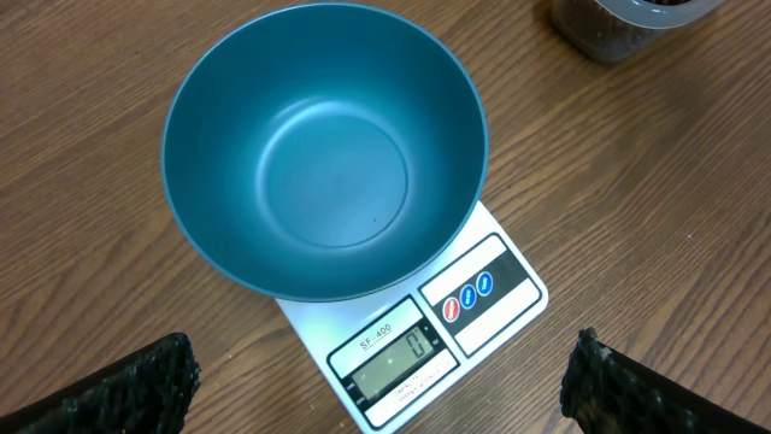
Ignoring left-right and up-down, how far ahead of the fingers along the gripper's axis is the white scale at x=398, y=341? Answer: 120 mm
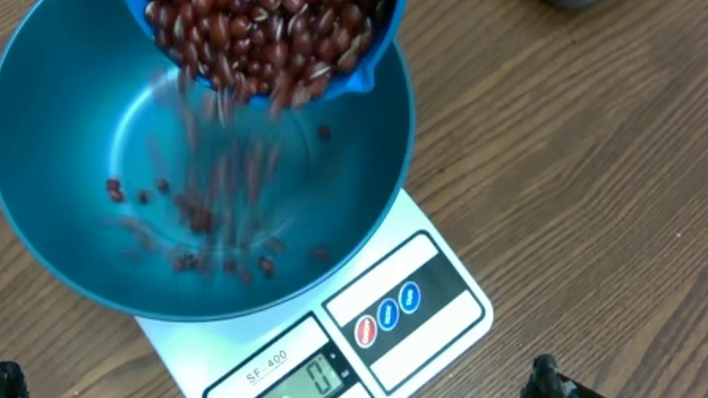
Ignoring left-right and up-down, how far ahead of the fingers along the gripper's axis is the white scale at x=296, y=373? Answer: 120 mm
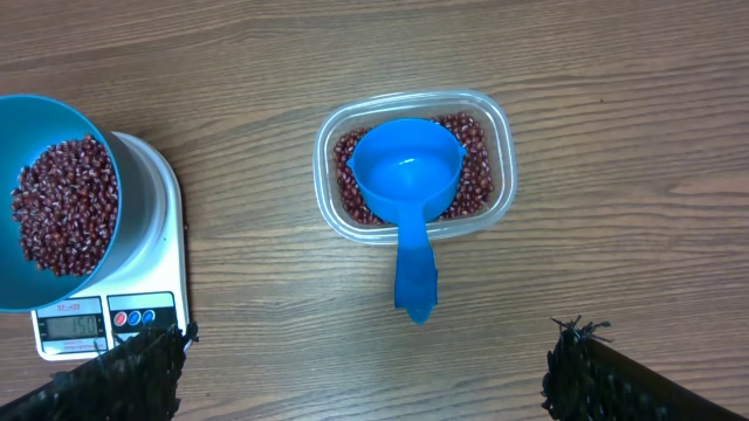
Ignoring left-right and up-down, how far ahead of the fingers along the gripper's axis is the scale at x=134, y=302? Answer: 222 mm
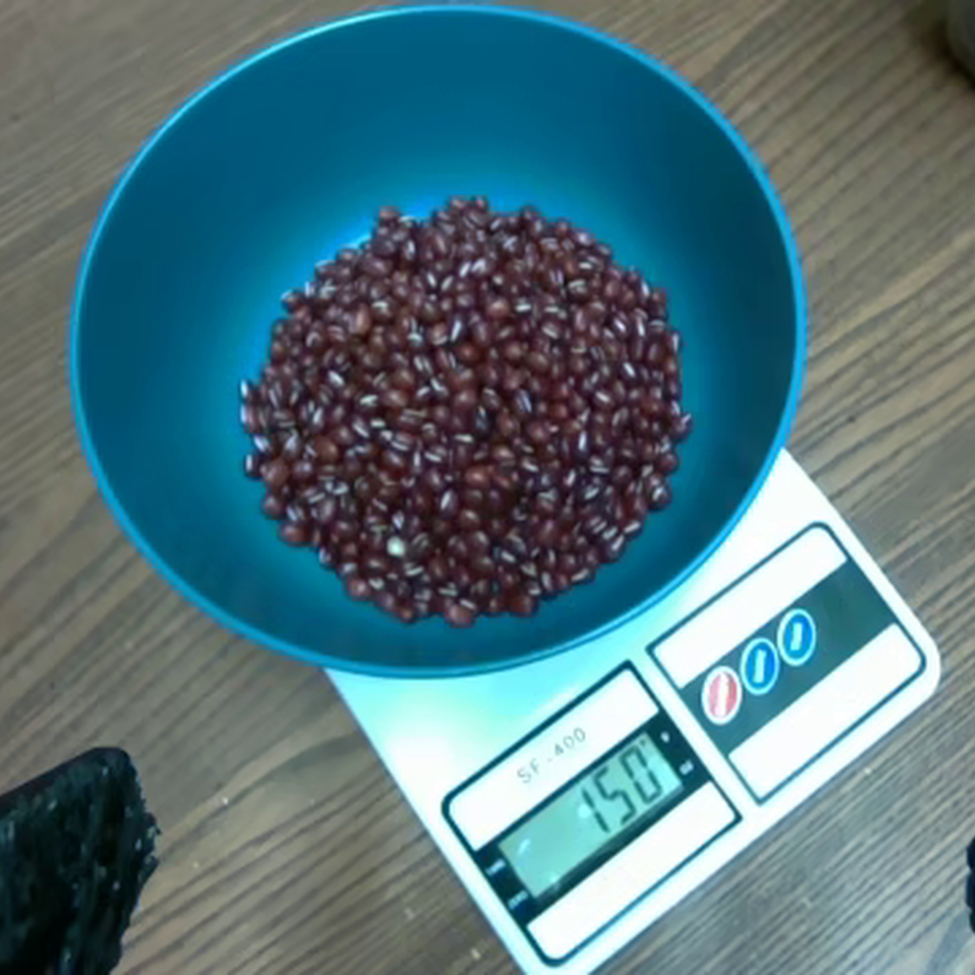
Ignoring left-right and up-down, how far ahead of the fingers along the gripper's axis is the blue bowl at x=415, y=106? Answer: 197 mm
